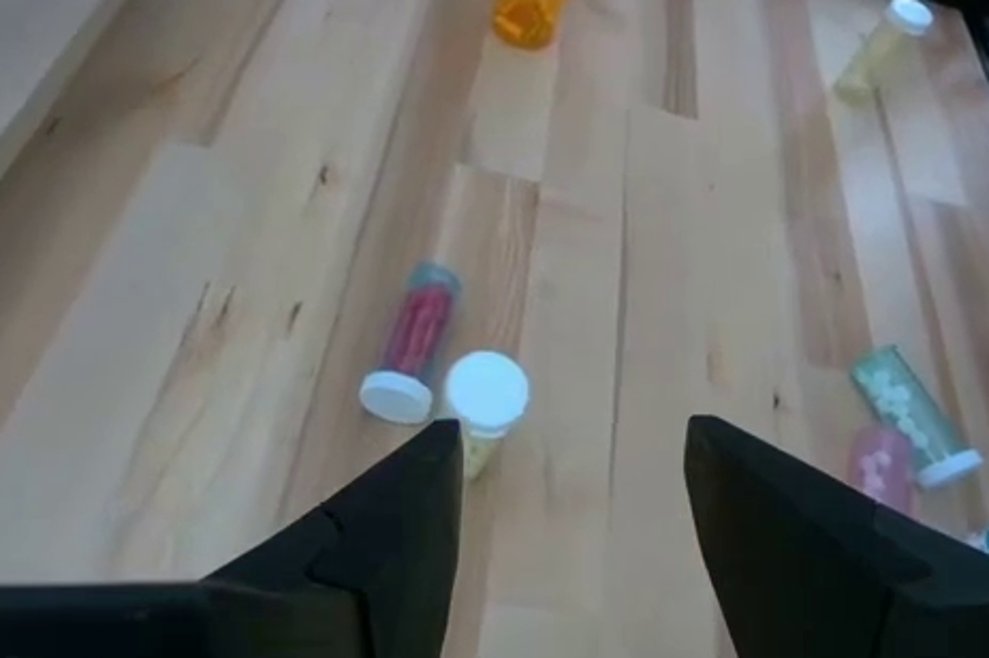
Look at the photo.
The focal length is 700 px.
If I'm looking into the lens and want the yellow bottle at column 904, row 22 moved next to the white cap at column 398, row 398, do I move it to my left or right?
right
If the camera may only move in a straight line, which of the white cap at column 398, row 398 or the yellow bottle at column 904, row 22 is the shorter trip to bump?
the white cap
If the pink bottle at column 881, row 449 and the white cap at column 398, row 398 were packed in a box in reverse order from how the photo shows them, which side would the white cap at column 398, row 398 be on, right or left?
right
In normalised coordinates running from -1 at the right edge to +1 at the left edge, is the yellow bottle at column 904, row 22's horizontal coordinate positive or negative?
negative
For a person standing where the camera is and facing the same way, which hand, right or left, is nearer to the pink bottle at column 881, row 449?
right
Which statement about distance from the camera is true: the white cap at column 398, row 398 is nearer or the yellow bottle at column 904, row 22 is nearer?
the white cap is nearer
